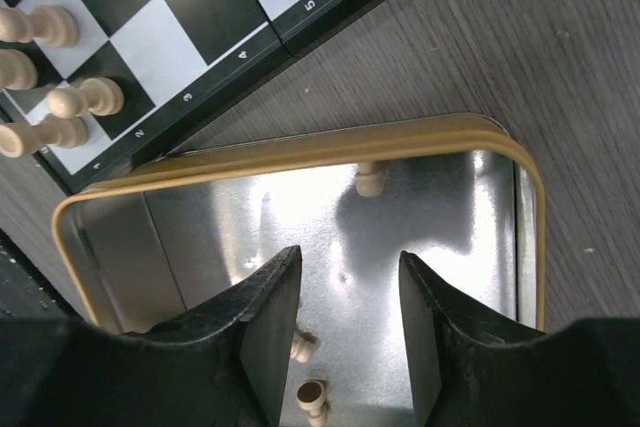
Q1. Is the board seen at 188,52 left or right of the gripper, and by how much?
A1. 0.065 m left

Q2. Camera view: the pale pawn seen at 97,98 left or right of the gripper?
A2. left

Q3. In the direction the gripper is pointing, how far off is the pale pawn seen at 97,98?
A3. about 0.056 m

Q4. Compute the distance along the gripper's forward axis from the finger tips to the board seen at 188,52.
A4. about 0.068 m

